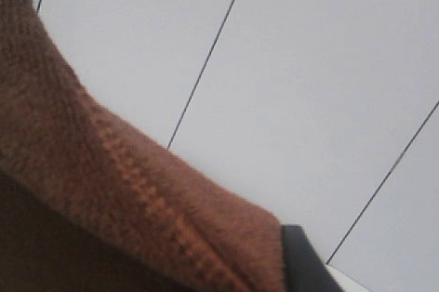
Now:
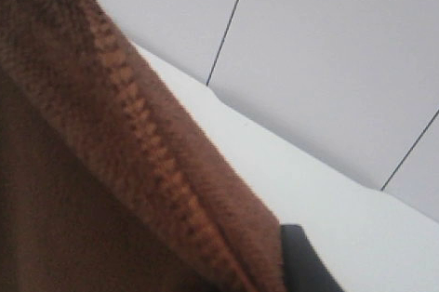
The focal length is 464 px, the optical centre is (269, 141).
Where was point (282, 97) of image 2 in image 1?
[239, 166]
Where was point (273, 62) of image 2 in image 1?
[233, 134]
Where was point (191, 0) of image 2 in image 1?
[160, 73]
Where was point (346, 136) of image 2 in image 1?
[296, 205]
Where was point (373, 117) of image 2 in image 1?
[321, 190]
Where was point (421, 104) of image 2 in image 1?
[364, 182]
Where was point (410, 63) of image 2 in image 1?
[354, 145]
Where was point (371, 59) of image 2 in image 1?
[320, 138]
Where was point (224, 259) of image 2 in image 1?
on the gripper
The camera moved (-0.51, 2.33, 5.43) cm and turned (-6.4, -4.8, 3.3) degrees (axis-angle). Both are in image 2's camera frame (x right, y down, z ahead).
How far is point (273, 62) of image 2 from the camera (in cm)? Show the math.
Same point in image 1: (233, 134)
Lens distortion: small
With the camera's turn undone = (233, 134) rotated by (6.4, 4.8, -3.3) degrees = (270, 83)
Shift in y = 83 - 62 = 21 px
Pixels from centre = 83 - 141 = -58 px
Depth = (focal length * move down - pixels from centre * move ahead) / shift = (464 * 2.33 - (-58) * 5.43) / 21 = (1081.12 - (-314.94)) / 21 = 1396.06 / 21 = 66.5 cm
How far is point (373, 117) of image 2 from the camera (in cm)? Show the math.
Same point in image 1: (321, 190)
Lens distortion: small
With the camera's turn undone = (321, 190) rotated by (6.4, 4.8, -3.3) degrees = (362, 134)
Shift in y = 134 - 117 = 17 px
Pixels from centre = 134 - 141 = -7 px
Depth = (focal length * move down - pixels from centre * move ahead) / shift = (464 * 2.33 - (-7) * 5.43) / 17 = (1081.12 - (-38.01)) / 17 = 1119.13 / 17 = 65.8 cm
